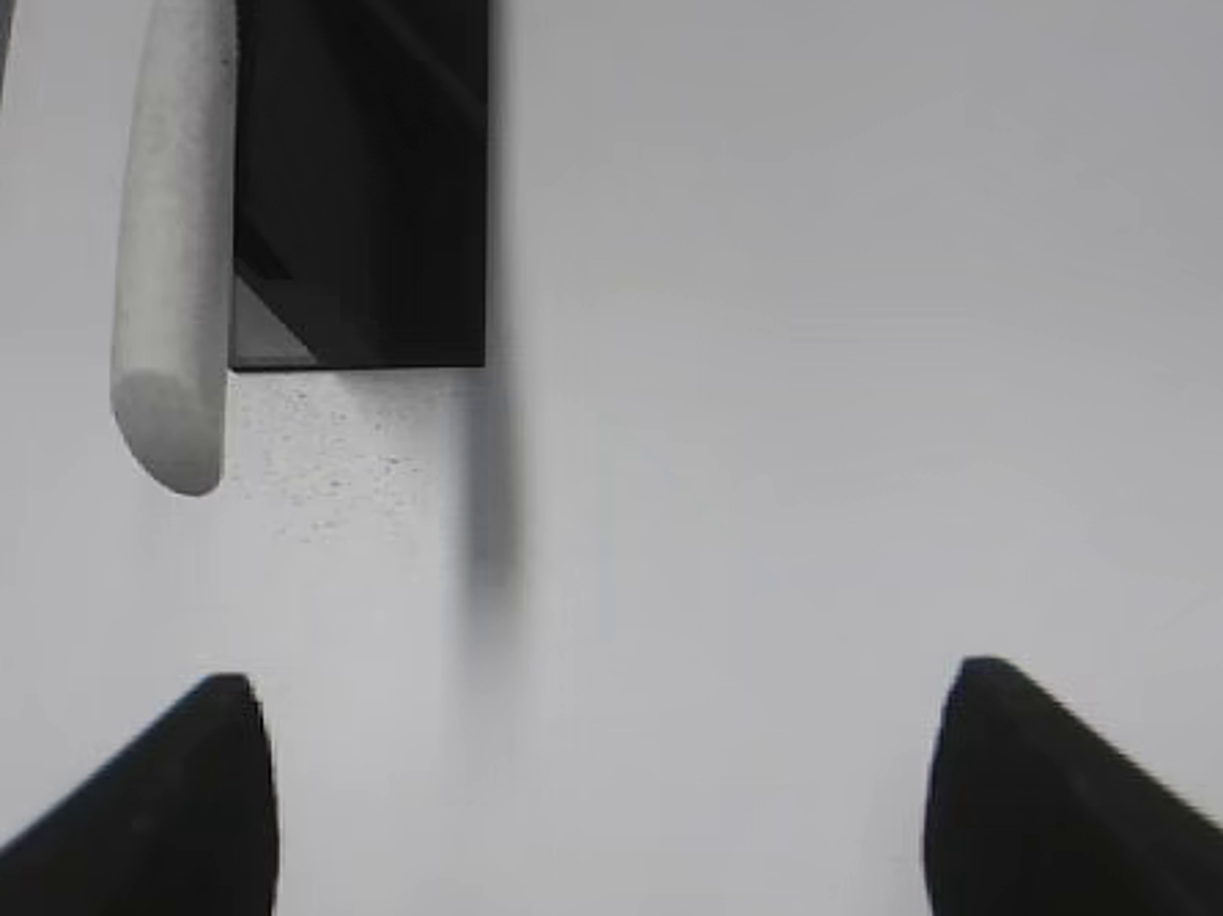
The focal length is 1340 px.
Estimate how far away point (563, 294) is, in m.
0.406
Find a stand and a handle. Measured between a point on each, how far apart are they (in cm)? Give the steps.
Stand: at (382, 190), depth ≈ 39.5 cm
Handle: at (174, 190), depth ≈ 26.3 cm
Difference in the image plane ≈ 3.4 cm
Depth difference = 39.5 - 26.3 = 13.2 cm
Straight-line distance = sqrt(difference in the image plane^2 + depth difference^2) = sqrt(3.4^2 + 13.2^2) = 13.6 cm
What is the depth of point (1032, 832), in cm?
9.6
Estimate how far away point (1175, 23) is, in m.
0.408
